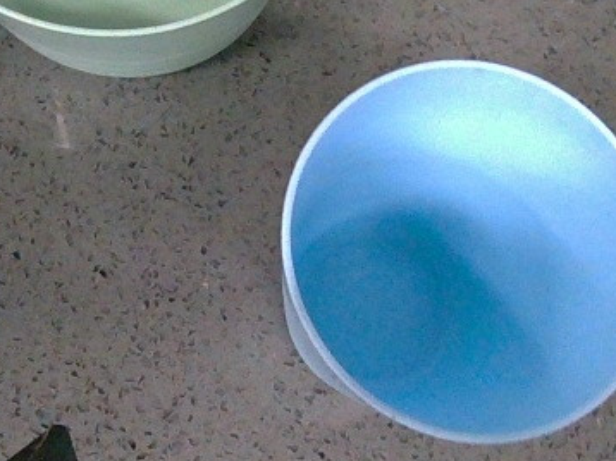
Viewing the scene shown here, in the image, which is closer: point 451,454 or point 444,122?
point 444,122

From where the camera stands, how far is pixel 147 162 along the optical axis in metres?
0.218

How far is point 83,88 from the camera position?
222 mm

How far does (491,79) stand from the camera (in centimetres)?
15.2

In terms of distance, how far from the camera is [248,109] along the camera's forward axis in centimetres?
22.9

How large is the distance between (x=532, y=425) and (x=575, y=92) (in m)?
0.160

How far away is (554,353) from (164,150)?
5.20 inches

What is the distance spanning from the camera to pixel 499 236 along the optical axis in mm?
186

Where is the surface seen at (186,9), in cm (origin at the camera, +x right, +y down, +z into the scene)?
(-4.0, -7.1, 23.2)

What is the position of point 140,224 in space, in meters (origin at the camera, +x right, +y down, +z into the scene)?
(-0.052, -0.002, 0.212)

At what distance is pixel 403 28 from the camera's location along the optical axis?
24.9cm

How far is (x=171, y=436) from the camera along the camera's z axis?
7.64 inches

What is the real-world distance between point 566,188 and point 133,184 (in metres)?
0.126

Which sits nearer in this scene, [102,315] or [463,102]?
[463,102]

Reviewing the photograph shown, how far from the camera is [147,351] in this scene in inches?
7.89

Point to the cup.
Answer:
[470,260]

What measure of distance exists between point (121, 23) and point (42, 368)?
0.372 ft

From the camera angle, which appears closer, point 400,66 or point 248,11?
point 248,11
